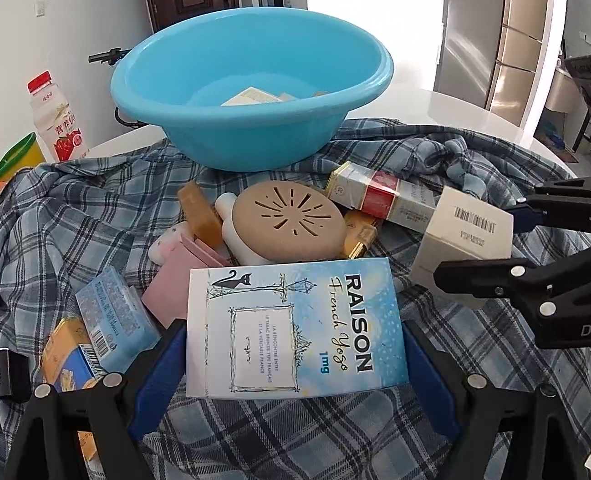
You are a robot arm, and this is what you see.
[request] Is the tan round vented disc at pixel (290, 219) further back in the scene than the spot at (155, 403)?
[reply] yes
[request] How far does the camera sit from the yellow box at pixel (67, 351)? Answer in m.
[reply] 0.124 meters
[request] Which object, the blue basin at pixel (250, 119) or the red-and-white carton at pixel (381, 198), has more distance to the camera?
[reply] the red-and-white carton
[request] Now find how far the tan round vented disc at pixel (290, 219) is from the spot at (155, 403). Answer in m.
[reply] 0.143 meters
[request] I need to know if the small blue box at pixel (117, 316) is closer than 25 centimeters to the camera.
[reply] yes
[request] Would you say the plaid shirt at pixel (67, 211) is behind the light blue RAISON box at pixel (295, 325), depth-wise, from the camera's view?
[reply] yes
